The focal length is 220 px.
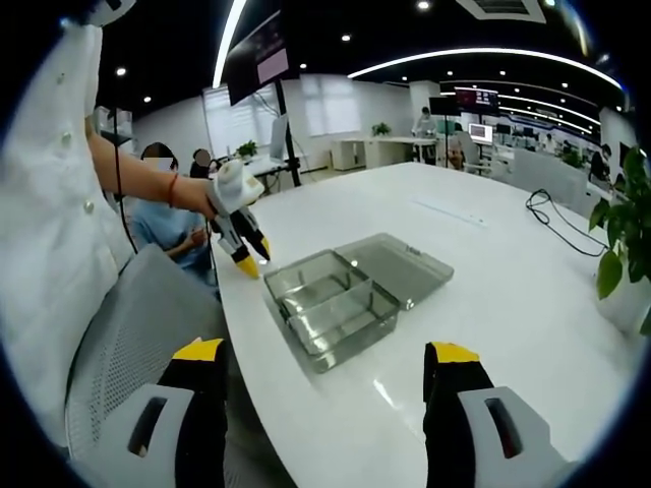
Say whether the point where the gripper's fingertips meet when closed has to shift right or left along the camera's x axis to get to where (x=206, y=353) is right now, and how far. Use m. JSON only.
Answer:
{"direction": "left", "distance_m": 0.085}

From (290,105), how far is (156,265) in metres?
5.387

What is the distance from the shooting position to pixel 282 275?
31.2 centimetres

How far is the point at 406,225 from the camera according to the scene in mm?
480

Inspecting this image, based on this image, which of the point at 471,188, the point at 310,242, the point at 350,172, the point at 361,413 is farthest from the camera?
the point at 350,172

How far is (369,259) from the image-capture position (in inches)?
13.32

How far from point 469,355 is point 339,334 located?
167 mm

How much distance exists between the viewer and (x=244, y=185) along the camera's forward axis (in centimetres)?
29.7

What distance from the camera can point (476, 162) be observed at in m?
1.741

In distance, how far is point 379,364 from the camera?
0.207 m

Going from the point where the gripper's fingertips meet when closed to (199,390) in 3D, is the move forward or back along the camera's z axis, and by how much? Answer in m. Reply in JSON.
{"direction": "back", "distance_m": 0.044}

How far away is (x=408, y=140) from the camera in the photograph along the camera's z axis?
3.159 m

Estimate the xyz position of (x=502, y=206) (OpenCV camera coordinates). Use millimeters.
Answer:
(572, -137, 514)

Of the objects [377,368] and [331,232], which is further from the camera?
[331,232]

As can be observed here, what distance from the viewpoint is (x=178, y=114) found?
334.3 cm

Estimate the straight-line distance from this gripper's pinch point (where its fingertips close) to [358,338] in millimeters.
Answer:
88

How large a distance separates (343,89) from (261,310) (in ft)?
20.010

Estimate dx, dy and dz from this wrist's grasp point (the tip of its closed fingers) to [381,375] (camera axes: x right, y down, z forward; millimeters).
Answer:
(55, 72, 69)

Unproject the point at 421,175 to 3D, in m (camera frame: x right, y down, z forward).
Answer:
(0.447, -0.346, 0.900)

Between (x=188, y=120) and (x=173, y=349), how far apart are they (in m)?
5.436

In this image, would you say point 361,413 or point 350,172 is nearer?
point 361,413

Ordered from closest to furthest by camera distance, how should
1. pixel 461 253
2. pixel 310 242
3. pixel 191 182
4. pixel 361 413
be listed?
pixel 361 413
pixel 191 182
pixel 461 253
pixel 310 242

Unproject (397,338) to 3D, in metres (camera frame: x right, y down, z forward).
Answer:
(0.085, 0.107, 0.234)

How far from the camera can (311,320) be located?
0.242 m

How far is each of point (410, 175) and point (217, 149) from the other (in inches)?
184.97

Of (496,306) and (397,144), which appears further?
(397,144)

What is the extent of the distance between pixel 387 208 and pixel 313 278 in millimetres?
340
